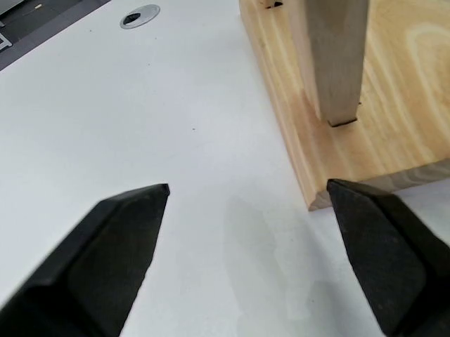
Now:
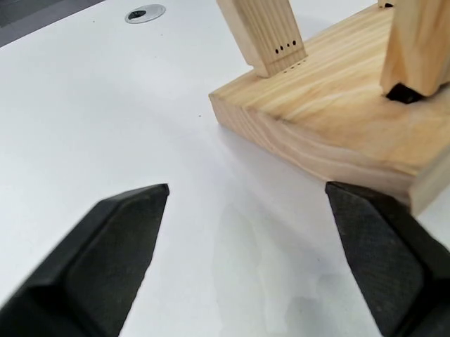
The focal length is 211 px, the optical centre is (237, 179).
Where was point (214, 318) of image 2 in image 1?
out of view
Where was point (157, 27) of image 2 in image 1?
[152, 30]
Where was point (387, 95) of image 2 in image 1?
moved
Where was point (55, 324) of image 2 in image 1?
on the gripper
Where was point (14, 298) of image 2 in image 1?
on the gripper
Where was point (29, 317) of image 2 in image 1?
on the gripper
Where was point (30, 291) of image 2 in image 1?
on the gripper
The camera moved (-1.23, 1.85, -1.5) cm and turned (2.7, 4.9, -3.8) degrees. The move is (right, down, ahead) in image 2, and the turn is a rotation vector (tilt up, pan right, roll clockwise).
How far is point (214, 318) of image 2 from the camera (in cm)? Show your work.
Match in image 1: out of view, so can't triangulate
Depth by eye ≈ 10.4 cm
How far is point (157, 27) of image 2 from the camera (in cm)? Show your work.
Match in image 1: (152, 30)
Lens distortion: small
Corrected for the turn = (152, 30) rotated by (-2.7, -4.9, 3.8) degrees = (143, 34)
Parallax in x = 143 - 157 = -14 px
Pixels from centre = 143 - 237 = -94 px
Depth = (focal length · move right - pixels from centre · move ahead) / parallax = (211 · (-1.23) - (-94) · (-1.5)) / (-14) = (-259.53 - 141) / (-14) = -400.53 / (-14) = 28.6 cm
